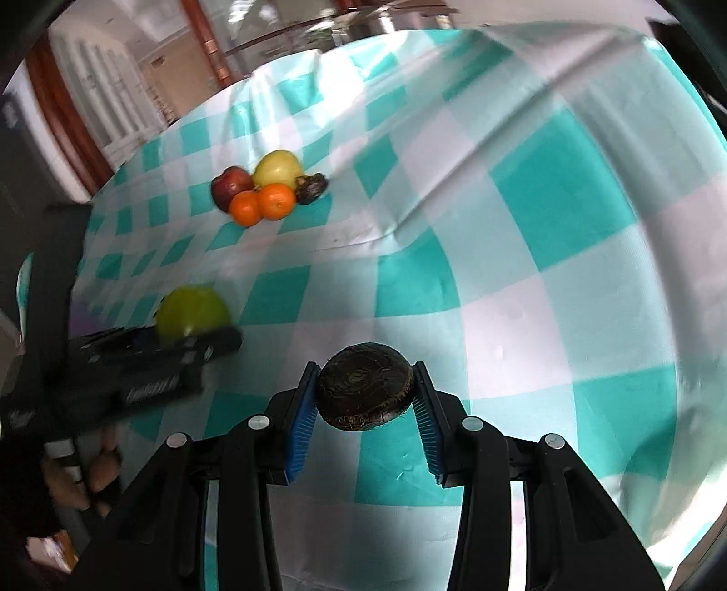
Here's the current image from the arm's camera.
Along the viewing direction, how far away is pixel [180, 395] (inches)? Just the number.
4.3
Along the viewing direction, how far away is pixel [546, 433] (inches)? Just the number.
4.2
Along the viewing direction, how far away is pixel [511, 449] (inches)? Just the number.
2.7
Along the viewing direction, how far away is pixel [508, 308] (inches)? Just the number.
5.3
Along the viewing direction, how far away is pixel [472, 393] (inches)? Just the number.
5.3
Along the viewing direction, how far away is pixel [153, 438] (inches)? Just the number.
6.4
